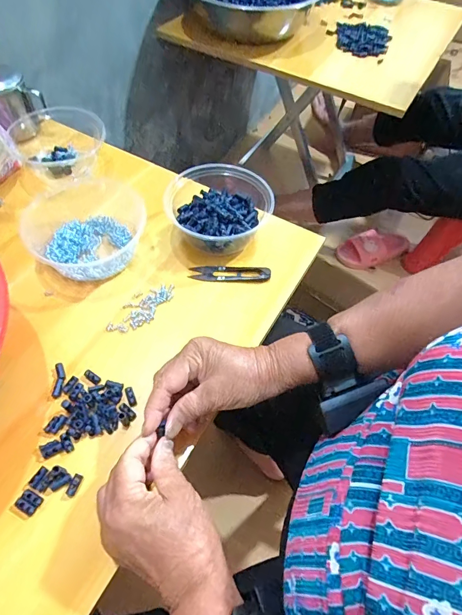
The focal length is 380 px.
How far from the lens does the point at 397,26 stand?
93.3cm

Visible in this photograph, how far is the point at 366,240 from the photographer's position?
1.139 metres

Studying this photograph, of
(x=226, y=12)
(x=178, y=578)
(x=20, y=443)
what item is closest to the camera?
(x=178, y=578)

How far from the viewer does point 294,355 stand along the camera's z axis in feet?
1.107

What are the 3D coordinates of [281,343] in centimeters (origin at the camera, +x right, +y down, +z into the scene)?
(4.8, 3.3, 35.3)

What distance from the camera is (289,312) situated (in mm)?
1009

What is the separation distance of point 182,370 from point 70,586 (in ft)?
0.634

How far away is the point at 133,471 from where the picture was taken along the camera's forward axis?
302mm

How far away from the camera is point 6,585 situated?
1.001 feet

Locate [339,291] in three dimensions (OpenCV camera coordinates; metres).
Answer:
(0.258, -0.038, 0.892)

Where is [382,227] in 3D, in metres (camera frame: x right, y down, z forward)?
(0.484, -0.258, 1.204)

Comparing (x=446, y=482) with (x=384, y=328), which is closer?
(x=446, y=482)

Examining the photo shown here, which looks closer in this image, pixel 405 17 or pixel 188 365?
pixel 188 365

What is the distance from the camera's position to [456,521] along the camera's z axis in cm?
17.2

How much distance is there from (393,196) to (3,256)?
865 mm

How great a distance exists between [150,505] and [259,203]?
1.258 metres

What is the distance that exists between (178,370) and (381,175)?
813mm

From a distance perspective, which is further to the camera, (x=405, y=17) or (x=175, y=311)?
(x=405, y=17)

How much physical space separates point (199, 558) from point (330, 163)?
1441 millimetres

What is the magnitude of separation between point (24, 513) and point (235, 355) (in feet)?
0.757

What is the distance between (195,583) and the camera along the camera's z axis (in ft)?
0.834

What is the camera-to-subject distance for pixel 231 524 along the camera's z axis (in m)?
0.770

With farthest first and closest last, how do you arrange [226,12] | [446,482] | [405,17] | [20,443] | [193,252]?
[405,17], [226,12], [193,252], [20,443], [446,482]
